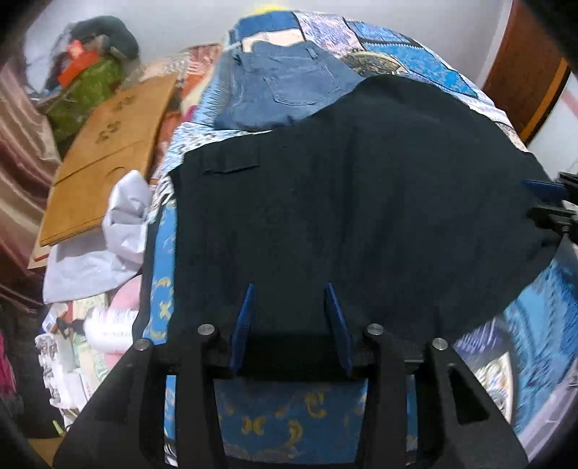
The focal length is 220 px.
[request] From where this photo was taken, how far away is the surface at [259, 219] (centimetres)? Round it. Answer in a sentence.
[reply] From where the picture was taken, the surface at [259, 219] is about 14 cm away.
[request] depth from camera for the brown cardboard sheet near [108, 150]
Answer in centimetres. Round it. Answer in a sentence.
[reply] Measured from the camera, the brown cardboard sheet near [108, 150] is 32 cm away.
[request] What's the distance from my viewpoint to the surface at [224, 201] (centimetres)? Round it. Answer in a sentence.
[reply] In this image, the depth of the surface at [224, 201] is roughly 15 cm.
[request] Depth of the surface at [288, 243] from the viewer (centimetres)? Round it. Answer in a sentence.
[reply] The camera sees the surface at [288, 243] at a depth of 13 cm.
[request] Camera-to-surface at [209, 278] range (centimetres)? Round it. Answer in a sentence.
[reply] The distance between the lens and the surface at [209, 278] is 12 cm.
